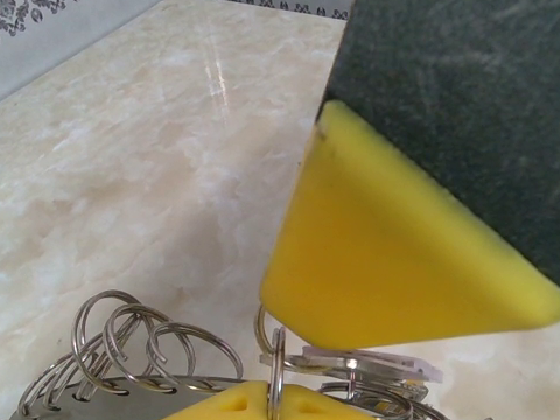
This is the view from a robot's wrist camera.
I need to know if point (69, 279) is closer than 70 cm to the camera.
yes
the camera and point (50, 117) more than 32 cm apart?
yes
Estimate the distance that separates point (203, 408) and point (50, 117).
about 45.6 cm
